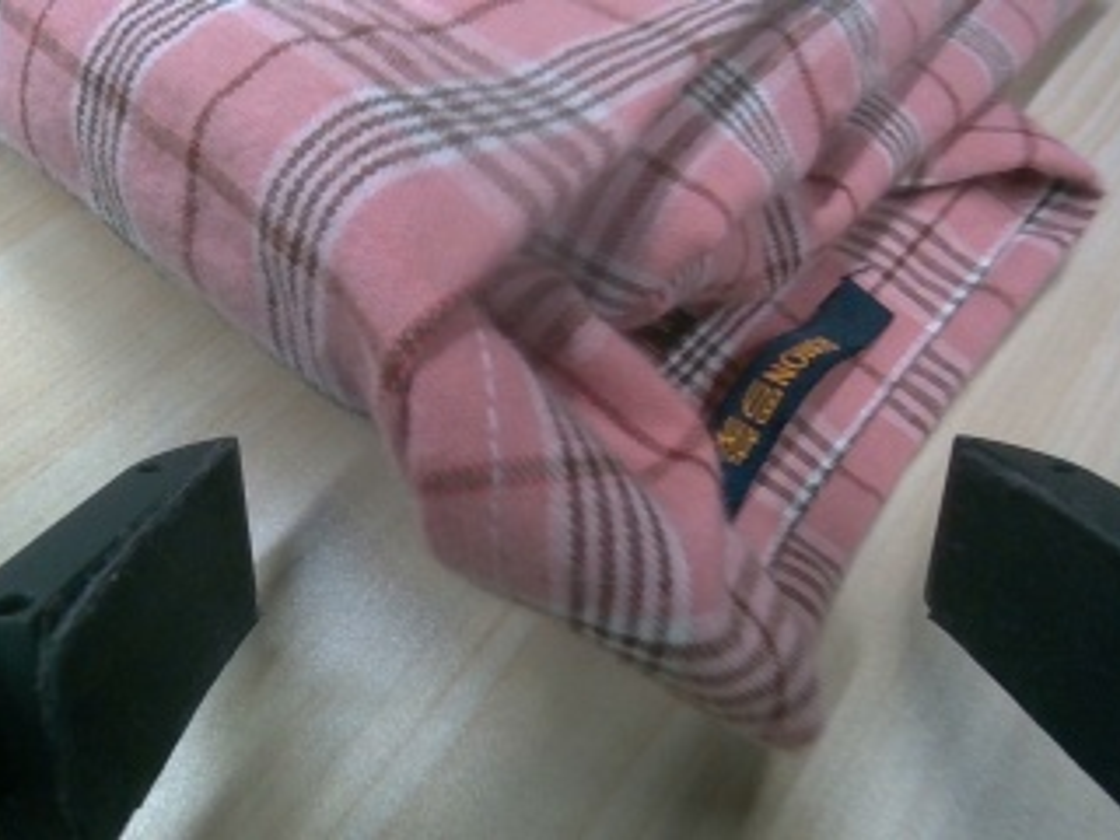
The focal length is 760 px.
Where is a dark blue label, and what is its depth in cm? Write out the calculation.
Location: (813, 348)
Opposite edges: (750, 364), (798, 404)
Size in pixels = √((798 − 750)² + (404 − 364)²) = 62 px
Actual size ≈ 1.0 cm
Depth = focal length × actual size ÷ size in pixels = 760 × 1.0 ÷ 62 = 12.3 cm
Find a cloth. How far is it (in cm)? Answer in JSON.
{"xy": [512, 201], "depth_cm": 6.1}
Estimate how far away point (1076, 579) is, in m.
0.071
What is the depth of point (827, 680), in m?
0.109
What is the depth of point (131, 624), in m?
0.065
